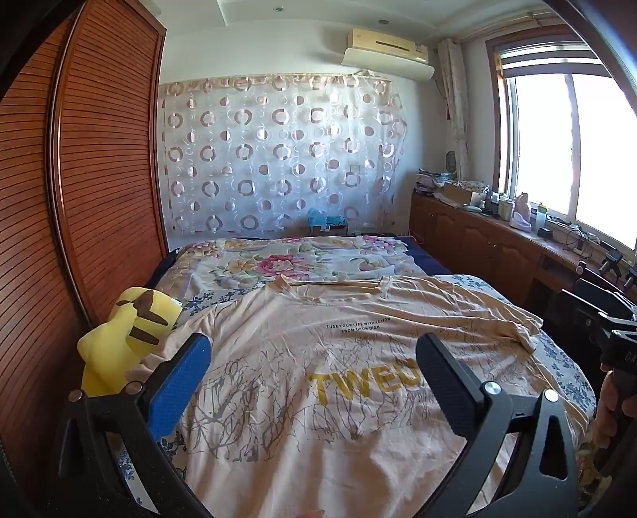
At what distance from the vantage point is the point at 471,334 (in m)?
0.321

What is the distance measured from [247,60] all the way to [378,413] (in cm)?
234.9

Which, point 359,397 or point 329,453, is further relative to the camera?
point 359,397

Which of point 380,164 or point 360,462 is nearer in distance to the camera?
point 360,462

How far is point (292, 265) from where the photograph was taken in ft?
3.907

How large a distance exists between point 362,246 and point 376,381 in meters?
1.206

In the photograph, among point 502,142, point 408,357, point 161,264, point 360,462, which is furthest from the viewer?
point 502,142

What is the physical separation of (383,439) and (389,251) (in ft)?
4.224

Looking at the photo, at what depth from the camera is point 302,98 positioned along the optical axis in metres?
1.704

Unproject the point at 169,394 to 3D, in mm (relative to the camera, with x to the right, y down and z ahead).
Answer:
(-49, 43, 66)

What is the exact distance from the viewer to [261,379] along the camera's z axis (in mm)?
269

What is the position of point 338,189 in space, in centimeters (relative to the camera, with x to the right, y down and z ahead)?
(22.7, -69.8, 209.0)

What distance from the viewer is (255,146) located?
1.813 metres

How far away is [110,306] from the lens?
651mm

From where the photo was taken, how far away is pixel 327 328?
1.174 feet

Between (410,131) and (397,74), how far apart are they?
59.5cm

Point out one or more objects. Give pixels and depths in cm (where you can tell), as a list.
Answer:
- bed (565, 358)
- floral cotton bedspread (278, 262): 122.1 cm

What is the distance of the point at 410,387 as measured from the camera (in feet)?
0.828
